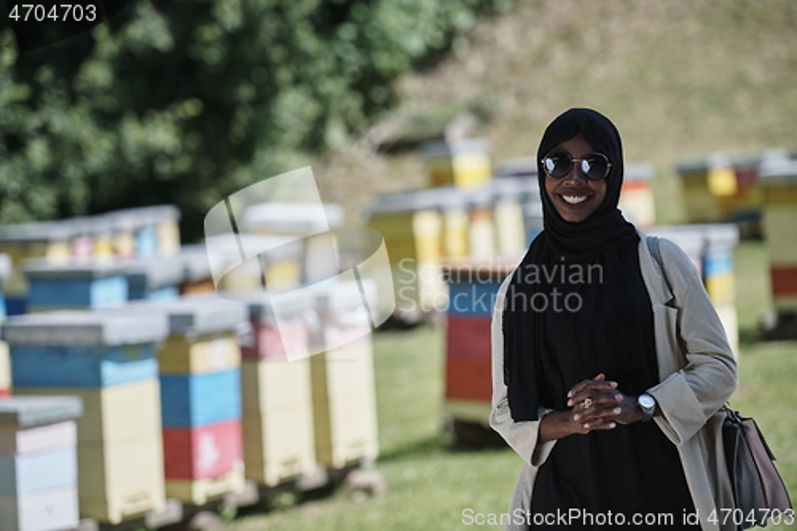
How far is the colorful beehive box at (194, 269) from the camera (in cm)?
1539.8
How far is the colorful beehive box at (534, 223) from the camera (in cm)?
1630.5
